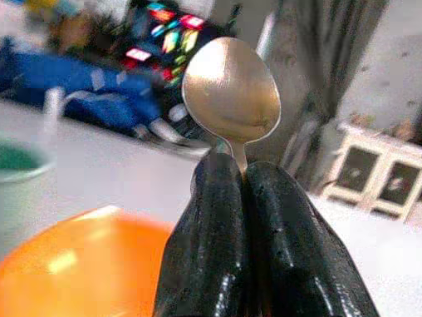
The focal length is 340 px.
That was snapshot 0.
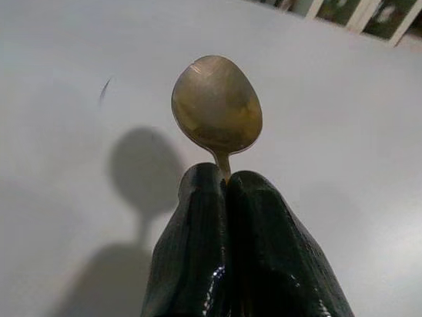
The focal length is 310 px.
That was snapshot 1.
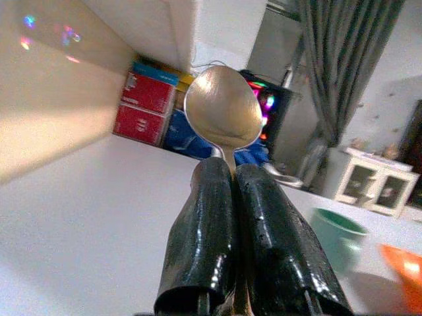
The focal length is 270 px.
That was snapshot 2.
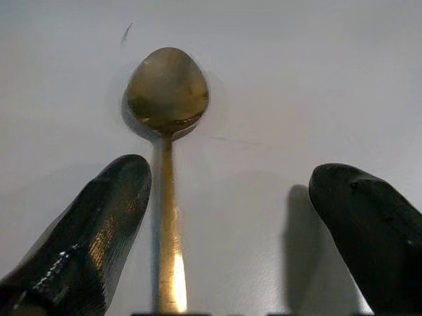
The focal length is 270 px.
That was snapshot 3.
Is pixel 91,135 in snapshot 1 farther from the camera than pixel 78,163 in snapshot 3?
yes

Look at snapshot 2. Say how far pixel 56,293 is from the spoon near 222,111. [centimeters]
around 20.2 cm

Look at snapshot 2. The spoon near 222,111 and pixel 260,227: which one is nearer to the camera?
pixel 260,227

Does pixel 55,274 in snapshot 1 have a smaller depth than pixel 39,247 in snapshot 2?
yes

